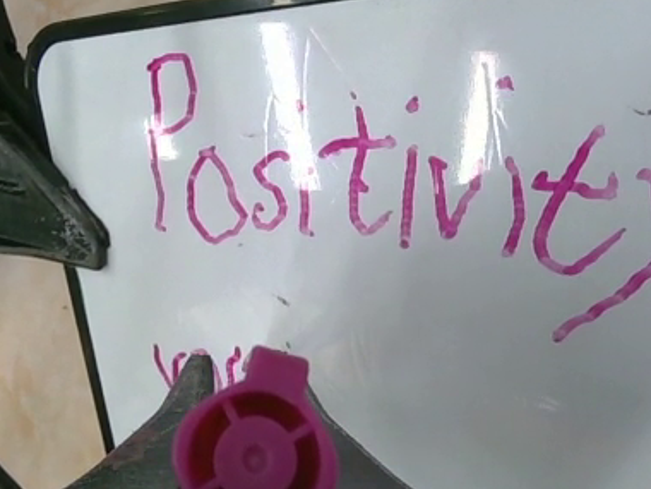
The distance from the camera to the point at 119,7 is 43.5 centimeters.
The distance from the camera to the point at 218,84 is 17.8 centimeters.
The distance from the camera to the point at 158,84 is 18.8 centimeters.
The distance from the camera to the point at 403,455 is 18.3 centimeters.
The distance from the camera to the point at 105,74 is 19.6 centimeters.
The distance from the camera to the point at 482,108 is 14.8 centimeters.
